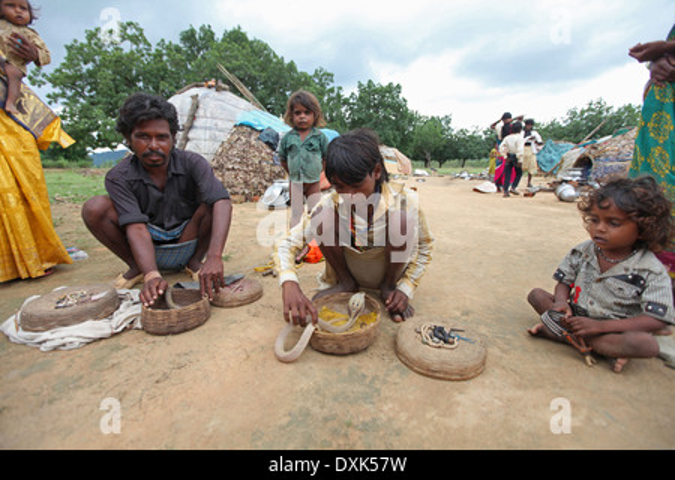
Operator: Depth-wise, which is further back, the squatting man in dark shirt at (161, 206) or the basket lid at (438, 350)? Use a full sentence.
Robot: When the squatting man in dark shirt at (161, 206) and the basket lid at (438, 350) are compared by camera distance, the farther is the squatting man in dark shirt.
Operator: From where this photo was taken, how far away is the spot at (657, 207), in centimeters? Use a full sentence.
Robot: From the viewpoint of this photo, the spot at (657, 207) is 106.7 centimeters away.
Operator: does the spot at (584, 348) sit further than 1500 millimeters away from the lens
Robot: no
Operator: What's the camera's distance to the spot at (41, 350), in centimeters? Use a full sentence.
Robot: The spot at (41, 350) appears at a camera distance of 119.3 centimeters.
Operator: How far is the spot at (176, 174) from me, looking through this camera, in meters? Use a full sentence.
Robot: The spot at (176, 174) is at a depth of 1.573 meters.
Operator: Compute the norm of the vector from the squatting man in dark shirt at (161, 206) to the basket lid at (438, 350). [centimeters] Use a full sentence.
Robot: A straight line from the squatting man in dark shirt at (161, 206) to the basket lid at (438, 350) would be 124.8 centimeters long.
